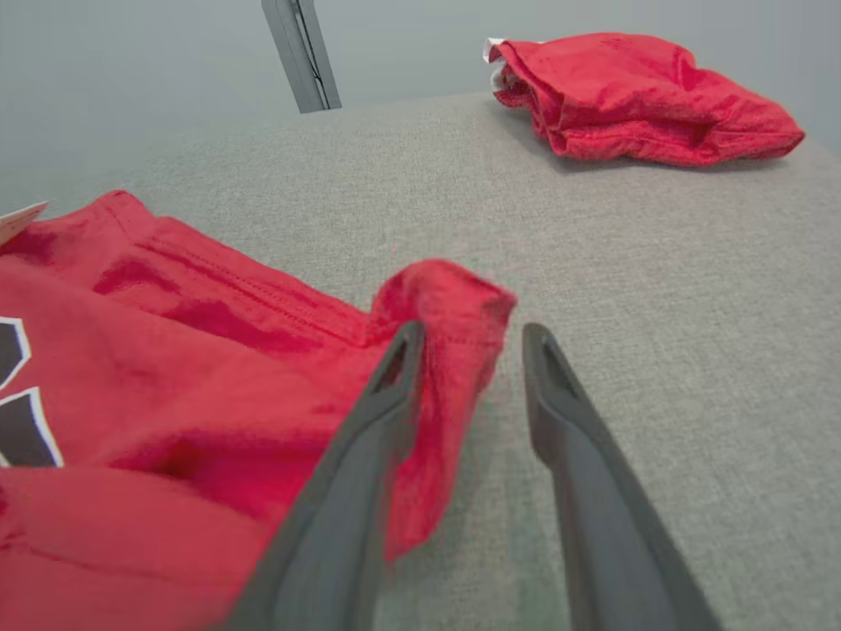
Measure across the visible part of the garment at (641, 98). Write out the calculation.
True span ≈ 18.6 cm
Endpoints: (494, 89), (783, 108)
Span in the image = √((783 − 494)² + (108 − 89)²) = 290 px
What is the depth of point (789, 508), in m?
0.122
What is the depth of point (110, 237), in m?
0.216
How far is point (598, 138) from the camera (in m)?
0.242
